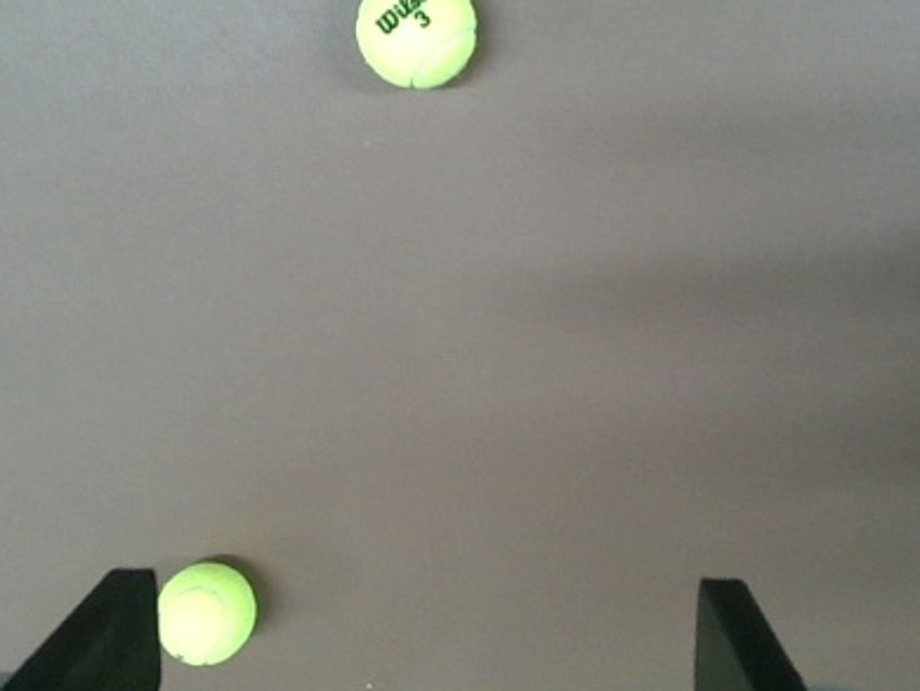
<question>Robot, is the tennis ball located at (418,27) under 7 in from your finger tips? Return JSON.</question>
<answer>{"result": false}</answer>
